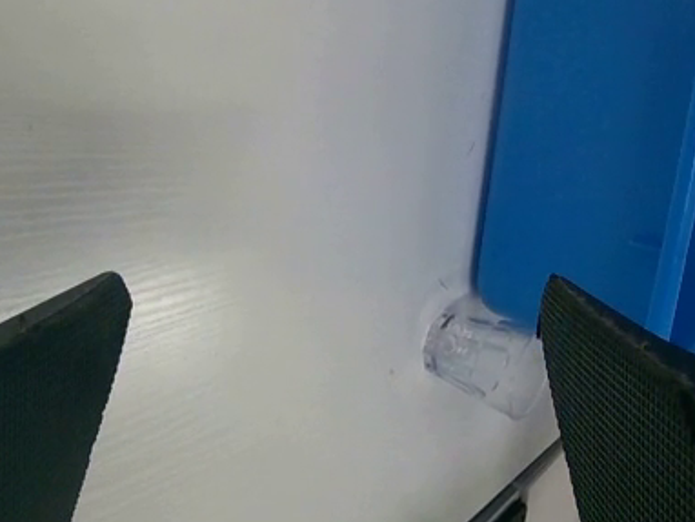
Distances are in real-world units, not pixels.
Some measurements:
(1) Please determine how far apart the spot at [257, 60] and the spot at [433, 88] are.
Solution: 5.9 inches.
(2) Please determine how far apart the spot at [452, 244] and the spot at [384, 461] are.
Solution: 6.1 inches.
(3) Please determine how far apart the spot at [17, 71] and the spot at [415, 404] are.
Solution: 14.2 inches.
(4) Depth estimate for the spot at [415, 404], please.
Solution: 20.1 inches.
